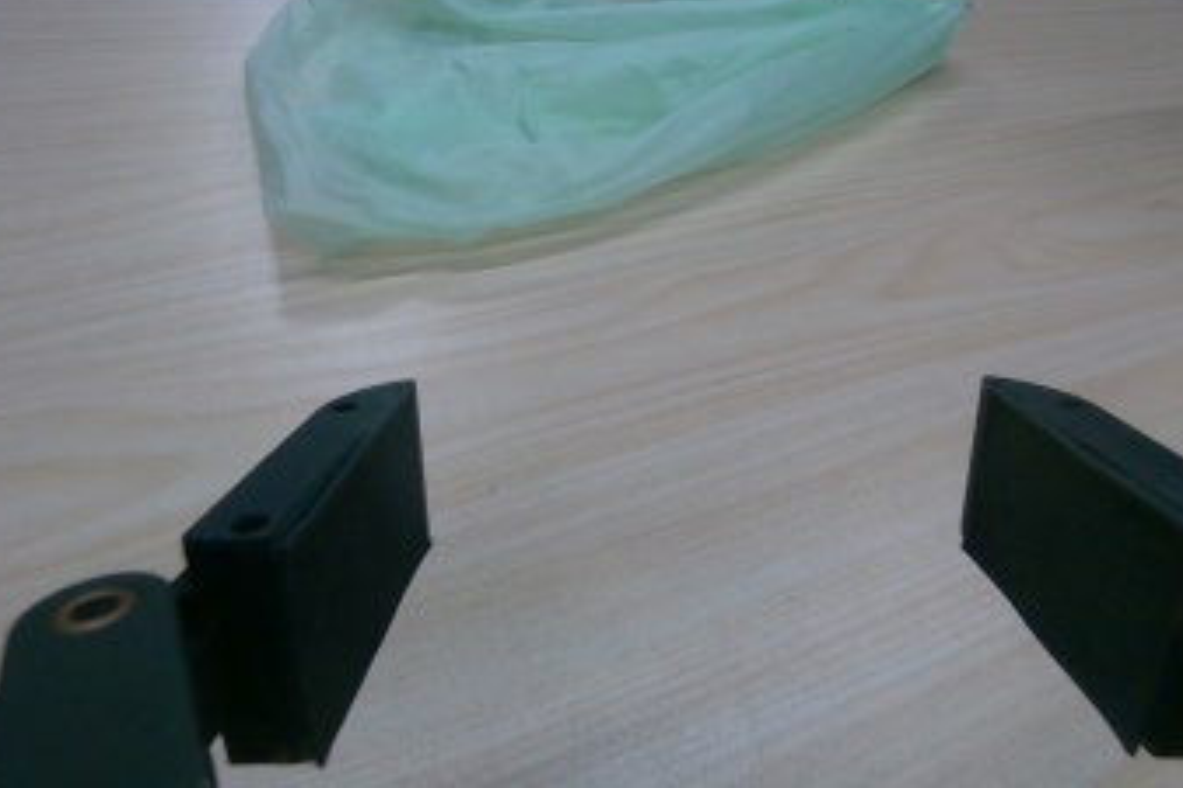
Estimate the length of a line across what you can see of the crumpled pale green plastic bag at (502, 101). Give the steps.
Actual size ~ 26.2 cm
Edges: (250, 101), (873, 101)
Apparent size = 873 - 250 = 623 px
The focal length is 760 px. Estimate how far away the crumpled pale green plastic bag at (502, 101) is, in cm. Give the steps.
Distance from the camera = focal length * actual size / apparent size = 760 * 26.2 / 623 = 32.0 cm
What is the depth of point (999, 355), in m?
0.231
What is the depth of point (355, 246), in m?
0.237
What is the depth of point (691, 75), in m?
0.304
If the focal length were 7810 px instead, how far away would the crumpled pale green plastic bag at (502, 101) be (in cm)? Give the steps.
Distance from the camera = focal length * actual size / apparent size = 7810 * 26.2 / 623 = 328.4 cm
